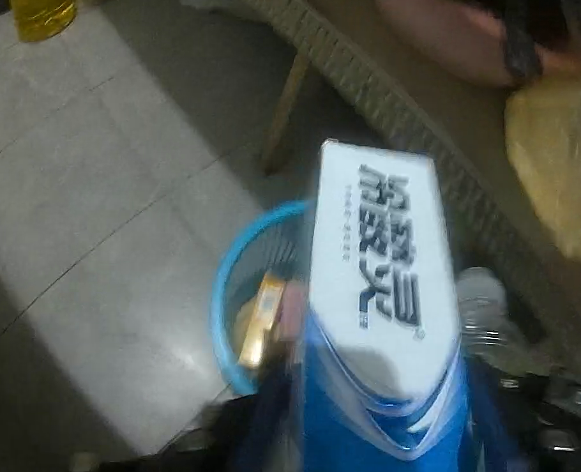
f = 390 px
more distant of pixel (172, 311) / pixel (499, 124): pixel (172, 311)
pixel (558, 36) z-depth: 30 cm
pixel (349, 166) / pixel (172, 311) distance: 51 cm
Distance (pixel (477, 55), pixel (140, 119)): 59 cm
distant one of pixel (140, 119), pixel (422, 423): pixel (140, 119)
viewer distance to pixel (349, 166): 13 cm
distance from camera to pixel (477, 55): 31 cm
